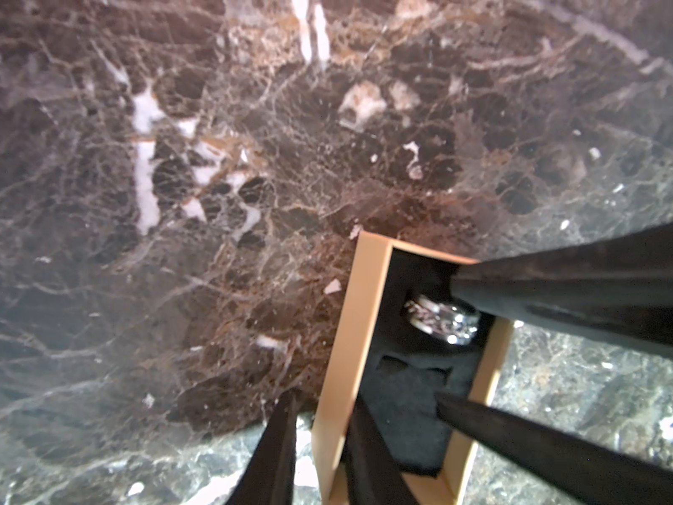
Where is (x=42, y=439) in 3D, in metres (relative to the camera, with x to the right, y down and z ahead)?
(-0.094, 0.056, 0.085)

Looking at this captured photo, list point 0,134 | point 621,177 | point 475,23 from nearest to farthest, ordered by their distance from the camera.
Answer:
point 0,134 → point 475,23 → point 621,177

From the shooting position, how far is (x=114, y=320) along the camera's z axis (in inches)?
3.35

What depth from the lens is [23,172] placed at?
0.073m

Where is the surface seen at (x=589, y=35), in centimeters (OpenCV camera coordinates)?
(9.5, -7.7, 11.1)

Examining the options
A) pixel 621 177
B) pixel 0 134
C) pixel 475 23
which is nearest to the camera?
pixel 0 134

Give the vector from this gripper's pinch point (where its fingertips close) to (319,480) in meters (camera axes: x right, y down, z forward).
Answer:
(0.001, 0.022, -0.002)

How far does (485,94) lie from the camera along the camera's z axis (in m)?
0.105

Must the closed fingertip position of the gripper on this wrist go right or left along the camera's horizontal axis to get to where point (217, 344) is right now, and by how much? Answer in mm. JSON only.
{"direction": "left", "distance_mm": 34}

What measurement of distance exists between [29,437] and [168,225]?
3.04 inches

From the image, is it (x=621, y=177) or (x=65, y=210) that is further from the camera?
(x=621, y=177)

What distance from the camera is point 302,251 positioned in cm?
9.7

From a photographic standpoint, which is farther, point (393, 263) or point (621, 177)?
point (621, 177)

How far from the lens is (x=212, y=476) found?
0.334 feet

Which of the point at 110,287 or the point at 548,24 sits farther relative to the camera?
the point at 548,24

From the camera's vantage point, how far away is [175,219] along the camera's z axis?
8.5 cm

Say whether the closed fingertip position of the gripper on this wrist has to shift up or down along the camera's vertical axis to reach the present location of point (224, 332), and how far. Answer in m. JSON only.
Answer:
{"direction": "up", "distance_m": 0.023}

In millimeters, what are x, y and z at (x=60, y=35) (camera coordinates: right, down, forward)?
(-75, -55, 70)

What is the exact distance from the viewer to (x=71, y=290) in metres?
0.081

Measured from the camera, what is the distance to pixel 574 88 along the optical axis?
114 mm

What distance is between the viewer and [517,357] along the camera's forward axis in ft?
0.420

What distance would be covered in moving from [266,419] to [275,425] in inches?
1.20

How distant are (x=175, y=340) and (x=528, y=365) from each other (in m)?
0.143

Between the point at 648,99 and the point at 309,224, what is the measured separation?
0.148 m

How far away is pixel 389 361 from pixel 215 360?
6.1 centimetres

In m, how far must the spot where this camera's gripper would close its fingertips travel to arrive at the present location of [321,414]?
0.008

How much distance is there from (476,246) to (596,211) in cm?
5.8
